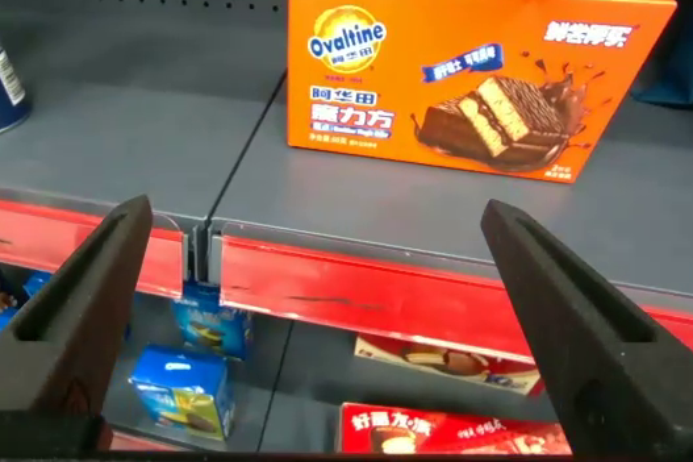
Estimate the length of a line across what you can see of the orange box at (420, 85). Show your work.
Real span ≈ 17.6 cm
Edge pixels: (287, 85), (630, 85)
Apparent span = 630 − 287 = 343 px
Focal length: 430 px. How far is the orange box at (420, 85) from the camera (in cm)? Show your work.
Distance from the camera = focal length × real span ÷ apparent span = 430 × 17.6 ÷ 343 = 22.1 cm
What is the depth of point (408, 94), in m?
0.24
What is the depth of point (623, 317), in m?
0.08
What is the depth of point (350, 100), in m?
0.25
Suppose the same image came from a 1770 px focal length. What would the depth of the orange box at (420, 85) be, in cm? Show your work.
Distance from the camera = focal length × real span ÷ apparent span = 1770 × 17.6 ÷ 343 = 90.8 cm
